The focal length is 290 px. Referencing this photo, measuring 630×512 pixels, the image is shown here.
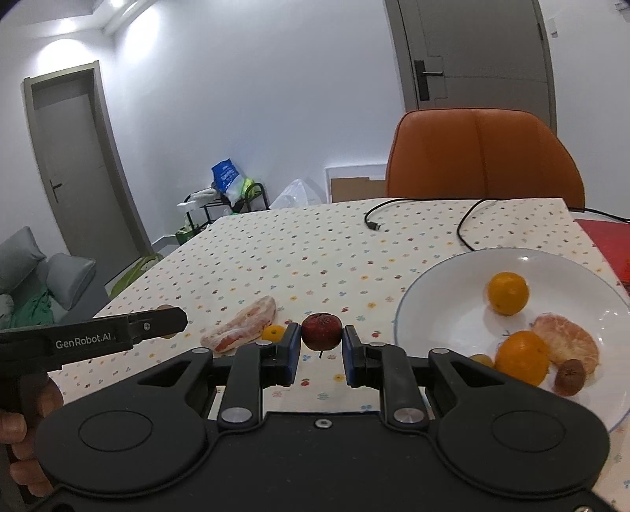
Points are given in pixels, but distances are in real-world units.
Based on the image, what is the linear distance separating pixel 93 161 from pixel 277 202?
1.893 m

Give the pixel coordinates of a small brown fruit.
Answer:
[569, 376]

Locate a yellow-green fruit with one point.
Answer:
[482, 358]

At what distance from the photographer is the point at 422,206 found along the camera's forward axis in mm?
466

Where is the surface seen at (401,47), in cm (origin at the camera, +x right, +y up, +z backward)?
(41.5, 113.9, -122.9)

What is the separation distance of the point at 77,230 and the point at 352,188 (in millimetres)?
2303

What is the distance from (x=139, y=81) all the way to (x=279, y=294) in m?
2.651

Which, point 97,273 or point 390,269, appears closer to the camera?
point 390,269

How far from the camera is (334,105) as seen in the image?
154.1cm

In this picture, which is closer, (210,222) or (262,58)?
(262,58)

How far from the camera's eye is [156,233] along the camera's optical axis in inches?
102.11

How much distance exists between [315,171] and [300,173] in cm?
10.9

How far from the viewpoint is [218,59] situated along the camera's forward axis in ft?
5.118

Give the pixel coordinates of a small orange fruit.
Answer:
(273,332)

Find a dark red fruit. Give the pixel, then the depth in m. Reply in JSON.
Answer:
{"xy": [321, 331], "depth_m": 0.132}

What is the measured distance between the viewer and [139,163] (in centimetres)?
225.8

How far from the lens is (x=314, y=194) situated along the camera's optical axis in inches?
69.08

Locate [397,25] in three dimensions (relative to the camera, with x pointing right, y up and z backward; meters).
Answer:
(0.396, 1.259, -1.159)

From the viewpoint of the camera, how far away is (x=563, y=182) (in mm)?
469

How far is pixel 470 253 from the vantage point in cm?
25.5
